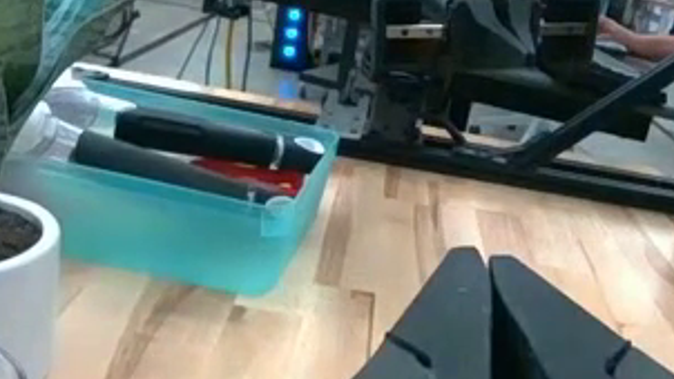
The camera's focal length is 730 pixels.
- What's the range from the camera to the teal tray located at (x=181, y=239)? [centimeters] A rough figure will do. Don't use digits.
- Forty-seven centimetres.
- If I drew a straight line from the teal tray located at (x=181, y=239) to the spot at pixel (x=547, y=351), how long would it be? [centimeters] A rough figure will do. Don't use digits.
- Forty-one centimetres.
- Is the spot at pixel (x=601, y=110) or is the spot at pixel (x=81, y=210) the farther one from the camera?
- The spot at pixel (x=601, y=110).
- Please give distance of the spot at pixel (x=411, y=371) from the spot at pixel (x=503, y=368). [centimeters] A rough figure will do. Don't use digits.
- Two centimetres.
- Estimate the real-world distance between the spot at pixel (x=601, y=110) and the spot at pixel (x=41, y=16). [centimeters] A rough figure will do. Don't use digits.
- Fifty-seven centimetres.
